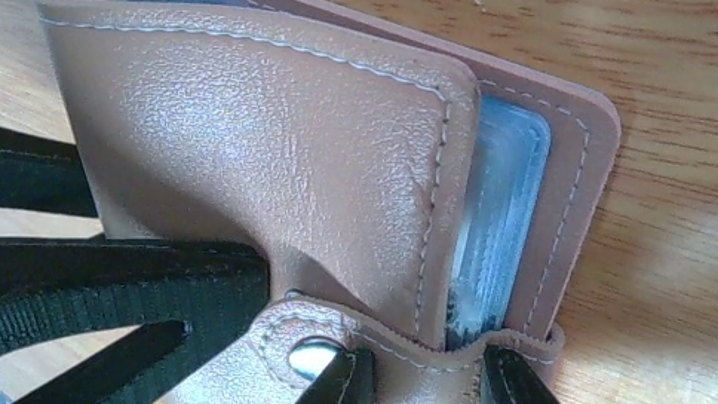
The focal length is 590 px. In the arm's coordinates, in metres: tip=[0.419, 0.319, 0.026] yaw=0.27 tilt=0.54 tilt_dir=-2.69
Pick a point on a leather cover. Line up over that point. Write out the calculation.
Leather cover: pixel (273, 118)
Spot straight below the gripper: (426, 379)
Gap right in the image ≈ -0.022 m
Gap up in the image ≈ 0.043 m
Image right, in the arm's axes = (cos(yaw), sin(yaw)) = (cos(0.27), sin(0.27)) = (0.964, 0.267)
Image up, in the arm's axes = (-sin(yaw), cos(yaw)) = (-0.267, 0.964)
Move = gap right · image right + gap up · image up = -0.022 · (0.964, 0.267) + 0.043 · (-0.267, 0.964) = (-0.033, 0.036) m
New position = tip + move = (0.419, 0.319) + (-0.033, 0.036) = (0.386, 0.355) m
Distance to move = √((-0.033)² + 0.036²) = 0.049 m
Lined up before moving (within 0.02 m)? 0.049 ≥ 0.02, so no
